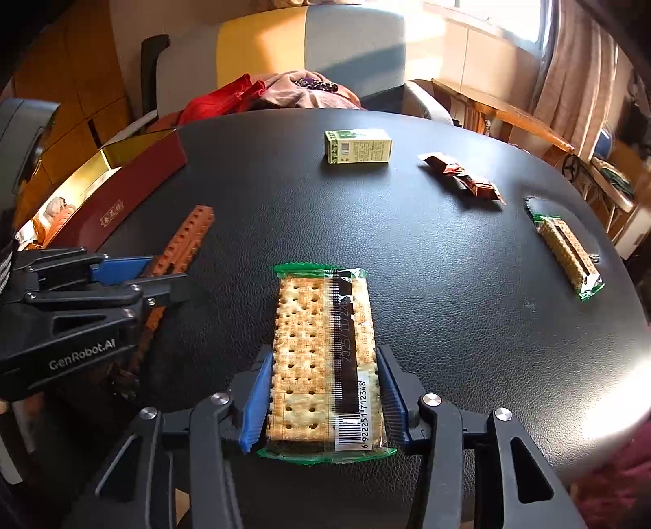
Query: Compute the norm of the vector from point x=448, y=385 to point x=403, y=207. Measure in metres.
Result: 0.155 metres
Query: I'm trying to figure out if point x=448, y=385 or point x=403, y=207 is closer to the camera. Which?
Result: point x=448, y=385
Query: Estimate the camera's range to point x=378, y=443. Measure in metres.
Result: 0.085 metres
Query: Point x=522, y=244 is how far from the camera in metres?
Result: 0.189 metres
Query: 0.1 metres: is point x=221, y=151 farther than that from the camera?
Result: yes
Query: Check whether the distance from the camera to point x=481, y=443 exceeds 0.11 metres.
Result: no
